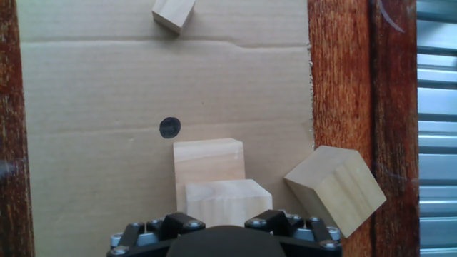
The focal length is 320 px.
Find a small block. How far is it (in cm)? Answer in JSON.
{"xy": [226, 202], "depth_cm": 22.1}
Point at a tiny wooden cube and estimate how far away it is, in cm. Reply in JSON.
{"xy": [332, 182], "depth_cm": 29.8}
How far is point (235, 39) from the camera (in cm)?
33.8
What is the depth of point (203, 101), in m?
0.334
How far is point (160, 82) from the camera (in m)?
0.326
